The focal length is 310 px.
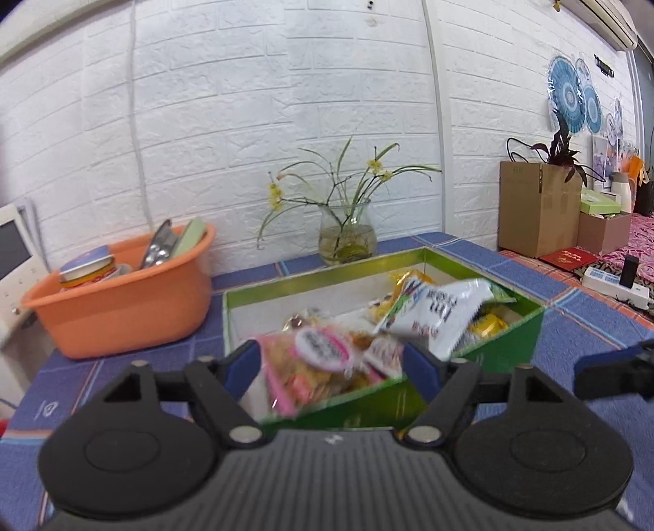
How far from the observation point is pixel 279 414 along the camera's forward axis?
161mm

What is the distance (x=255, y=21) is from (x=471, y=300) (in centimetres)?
63.0

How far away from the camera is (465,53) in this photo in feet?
1.95

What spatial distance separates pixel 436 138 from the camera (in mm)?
655

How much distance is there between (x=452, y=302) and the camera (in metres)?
0.23

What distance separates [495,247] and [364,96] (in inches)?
22.63

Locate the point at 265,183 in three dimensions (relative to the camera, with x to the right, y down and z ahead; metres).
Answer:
(-0.142, -0.174, 0.573)

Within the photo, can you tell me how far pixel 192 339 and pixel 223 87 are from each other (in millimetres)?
459

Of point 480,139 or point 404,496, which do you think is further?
point 480,139

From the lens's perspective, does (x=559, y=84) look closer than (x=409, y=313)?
No

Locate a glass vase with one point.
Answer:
[348,237]

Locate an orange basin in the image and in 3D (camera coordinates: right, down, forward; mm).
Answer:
(123, 311), at (-266, 49, 308)

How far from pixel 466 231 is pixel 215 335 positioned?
67.6 centimetres

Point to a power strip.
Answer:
[613, 282]

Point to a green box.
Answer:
(511,335)

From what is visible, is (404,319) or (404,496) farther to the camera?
(404,319)

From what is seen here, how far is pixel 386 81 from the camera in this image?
1.878ft

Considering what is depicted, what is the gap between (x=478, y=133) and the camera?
685 millimetres

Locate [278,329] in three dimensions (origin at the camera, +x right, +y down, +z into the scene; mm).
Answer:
(-74, 74, 376)

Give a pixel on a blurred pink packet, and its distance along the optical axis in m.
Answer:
(311, 360), 0.185 m

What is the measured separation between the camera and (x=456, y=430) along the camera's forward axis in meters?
0.06

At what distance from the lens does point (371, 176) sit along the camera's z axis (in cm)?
53.0
